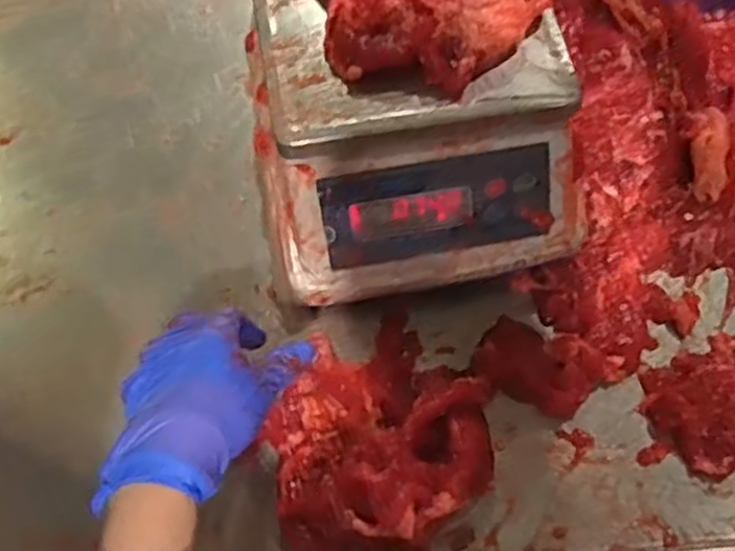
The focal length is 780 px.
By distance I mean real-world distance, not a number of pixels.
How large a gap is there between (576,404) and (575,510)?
7.4cm

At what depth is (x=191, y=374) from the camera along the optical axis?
16.79 inches

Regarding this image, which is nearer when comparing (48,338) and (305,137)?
(305,137)

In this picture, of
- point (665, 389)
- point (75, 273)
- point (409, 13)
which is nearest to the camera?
point (409, 13)

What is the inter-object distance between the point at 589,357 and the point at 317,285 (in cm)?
20.8

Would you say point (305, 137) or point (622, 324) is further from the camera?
point (622, 324)

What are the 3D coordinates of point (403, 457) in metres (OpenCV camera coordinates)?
(0.024, 0.118, 0.522)

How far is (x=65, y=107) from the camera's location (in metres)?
0.706

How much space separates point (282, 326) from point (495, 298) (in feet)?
0.549

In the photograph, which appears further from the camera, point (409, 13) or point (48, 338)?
point (48, 338)

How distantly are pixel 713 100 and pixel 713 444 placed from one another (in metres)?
0.295

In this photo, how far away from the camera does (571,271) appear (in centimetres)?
61.2

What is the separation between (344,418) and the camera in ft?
1.862

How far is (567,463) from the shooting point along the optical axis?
562mm

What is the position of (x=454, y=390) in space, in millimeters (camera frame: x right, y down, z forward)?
(61, 80, 549)

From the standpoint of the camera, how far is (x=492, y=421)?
1.927ft

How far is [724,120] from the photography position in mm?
627

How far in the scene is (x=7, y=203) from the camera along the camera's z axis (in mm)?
668

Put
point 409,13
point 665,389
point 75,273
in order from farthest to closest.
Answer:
point 75,273
point 665,389
point 409,13

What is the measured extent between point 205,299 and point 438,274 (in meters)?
0.184

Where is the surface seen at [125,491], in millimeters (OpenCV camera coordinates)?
(-115, 103, 395)

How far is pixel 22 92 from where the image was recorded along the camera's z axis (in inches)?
27.96

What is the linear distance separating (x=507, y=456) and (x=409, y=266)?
154 millimetres
